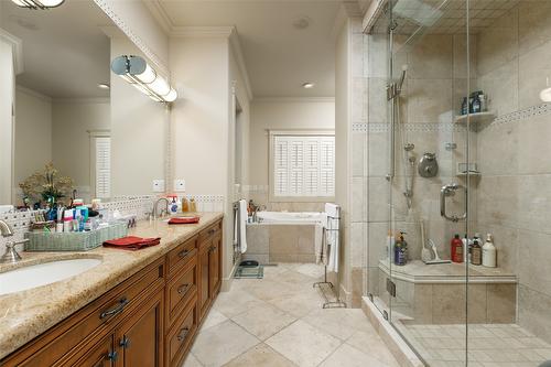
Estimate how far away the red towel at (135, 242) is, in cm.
119.1
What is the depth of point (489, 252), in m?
2.025
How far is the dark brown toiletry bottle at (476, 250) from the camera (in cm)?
206.2
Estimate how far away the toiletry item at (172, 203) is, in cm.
238.1
